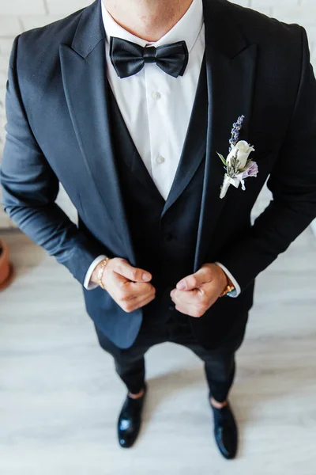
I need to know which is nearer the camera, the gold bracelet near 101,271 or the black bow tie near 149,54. black bow tie
